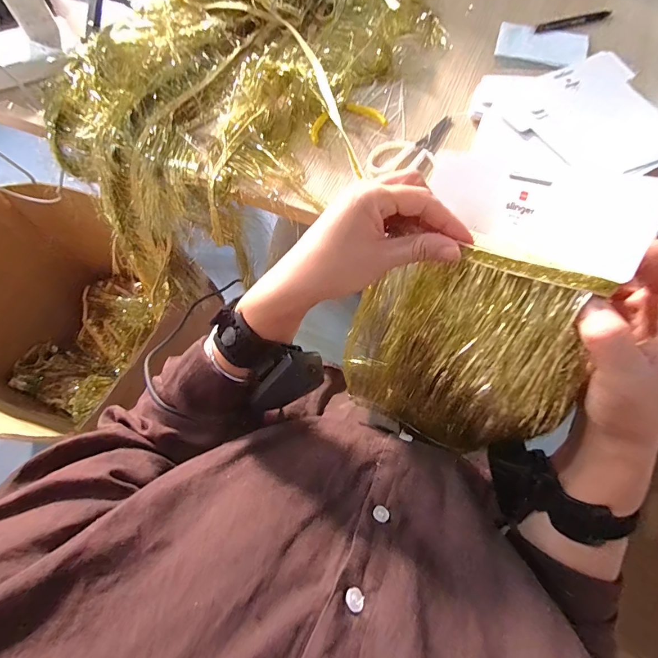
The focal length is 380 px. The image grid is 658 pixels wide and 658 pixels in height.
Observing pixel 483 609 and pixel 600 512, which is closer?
pixel 483 609

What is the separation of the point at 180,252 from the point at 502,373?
577 millimetres

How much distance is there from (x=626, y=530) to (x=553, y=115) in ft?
1.546

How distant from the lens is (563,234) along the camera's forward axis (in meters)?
0.247

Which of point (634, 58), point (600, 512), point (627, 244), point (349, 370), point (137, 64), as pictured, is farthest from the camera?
point (634, 58)

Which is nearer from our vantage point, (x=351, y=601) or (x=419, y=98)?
(x=351, y=601)

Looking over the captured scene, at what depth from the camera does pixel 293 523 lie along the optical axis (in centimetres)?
25.5

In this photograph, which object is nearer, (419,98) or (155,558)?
(155,558)

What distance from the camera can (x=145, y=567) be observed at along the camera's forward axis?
21.3cm

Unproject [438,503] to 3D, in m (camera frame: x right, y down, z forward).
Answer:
(0.083, 0.133, 0.293)

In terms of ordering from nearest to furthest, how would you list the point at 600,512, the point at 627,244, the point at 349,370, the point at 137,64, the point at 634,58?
1. the point at 627,244
2. the point at 600,512
3. the point at 349,370
4. the point at 137,64
5. the point at 634,58

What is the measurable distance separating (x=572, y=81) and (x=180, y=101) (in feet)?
1.717

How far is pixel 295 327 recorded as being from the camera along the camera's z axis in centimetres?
31.7

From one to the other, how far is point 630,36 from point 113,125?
2.515ft

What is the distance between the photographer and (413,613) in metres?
0.222

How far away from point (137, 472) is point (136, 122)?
442 millimetres

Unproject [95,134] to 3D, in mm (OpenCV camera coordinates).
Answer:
(-310, -259, 509)

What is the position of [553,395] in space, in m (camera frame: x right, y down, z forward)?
(0.150, 0.044, 0.258)

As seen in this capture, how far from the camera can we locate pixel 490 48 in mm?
591

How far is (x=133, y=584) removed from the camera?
0.667ft

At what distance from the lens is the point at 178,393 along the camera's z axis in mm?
336

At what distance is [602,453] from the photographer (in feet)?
0.852

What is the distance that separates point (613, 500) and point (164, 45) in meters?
0.709
